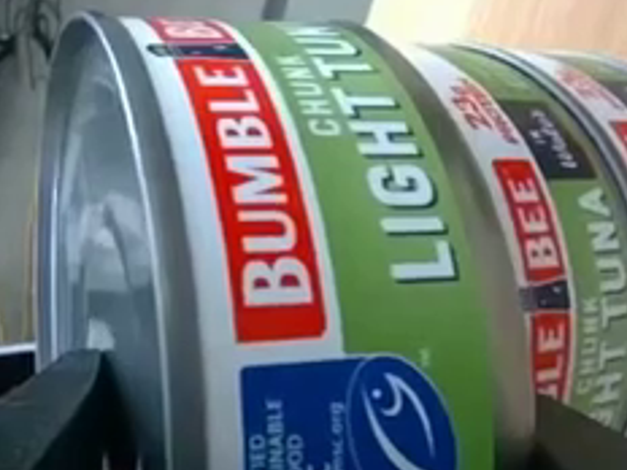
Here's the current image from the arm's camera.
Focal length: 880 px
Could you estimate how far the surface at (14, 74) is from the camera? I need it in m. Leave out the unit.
3.093
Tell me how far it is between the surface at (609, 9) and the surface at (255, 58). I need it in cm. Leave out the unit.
13.0
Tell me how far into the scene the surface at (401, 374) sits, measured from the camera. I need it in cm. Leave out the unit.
7.9
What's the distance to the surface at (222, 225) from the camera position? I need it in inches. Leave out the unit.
3.1
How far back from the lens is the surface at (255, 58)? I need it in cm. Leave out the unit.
9.2
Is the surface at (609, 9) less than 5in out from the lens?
No.
